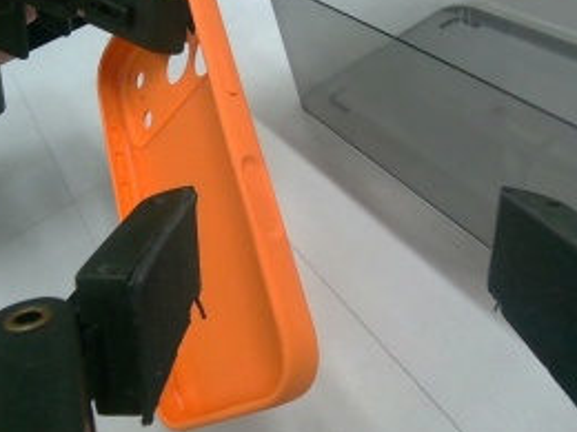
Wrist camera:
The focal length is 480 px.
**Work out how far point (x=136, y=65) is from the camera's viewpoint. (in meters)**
0.203 meters

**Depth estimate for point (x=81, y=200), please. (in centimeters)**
32.9 centimeters

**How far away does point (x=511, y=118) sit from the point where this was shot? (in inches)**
6.5 inches

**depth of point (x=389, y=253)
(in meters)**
0.249 meters

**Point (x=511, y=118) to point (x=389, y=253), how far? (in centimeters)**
10.3 centimeters

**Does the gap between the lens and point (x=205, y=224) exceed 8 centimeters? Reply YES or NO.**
YES

